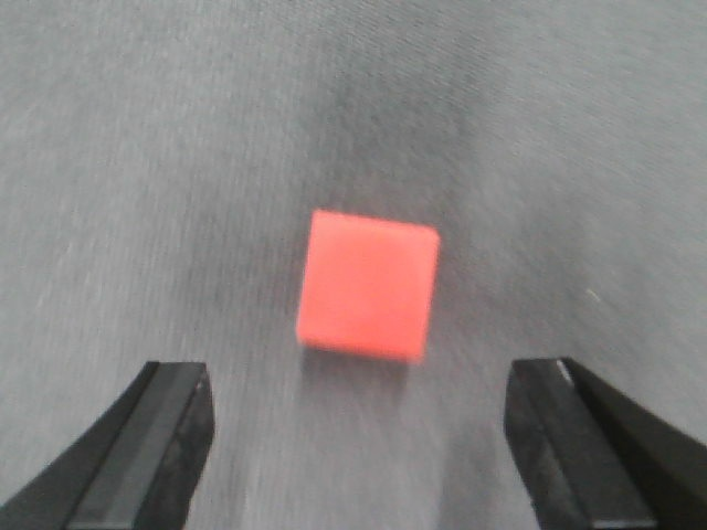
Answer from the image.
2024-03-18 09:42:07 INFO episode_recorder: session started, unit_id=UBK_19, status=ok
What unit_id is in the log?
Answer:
UBK_19
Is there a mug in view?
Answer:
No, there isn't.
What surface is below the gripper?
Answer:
A dark grey, fabric-like surface.
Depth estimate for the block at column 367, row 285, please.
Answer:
145 mm
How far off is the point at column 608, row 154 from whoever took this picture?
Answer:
178 mm
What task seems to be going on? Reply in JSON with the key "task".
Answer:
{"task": "reaching to pick up a red cube"}
